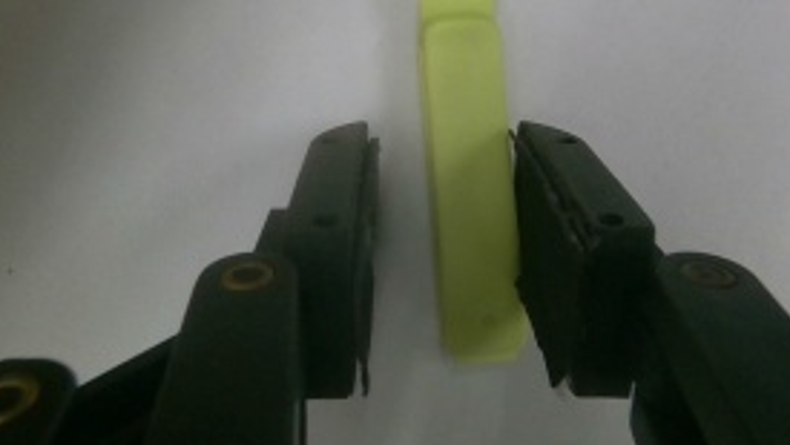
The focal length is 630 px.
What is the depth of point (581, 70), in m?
0.116
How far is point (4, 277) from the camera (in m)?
0.105
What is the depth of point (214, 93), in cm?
11.2
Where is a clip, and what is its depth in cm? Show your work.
Position in the image: (469, 167)
Endpoints: (429, 160), (509, 153)
Span in pixels = √((509 − 429)² + (160 − 153)²) = 80 px
Real span ≈ 1.2 cm
Distance = focal length × real span ÷ span in pixels = 630 × 1.2 ÷ 80 = 9.4 cm
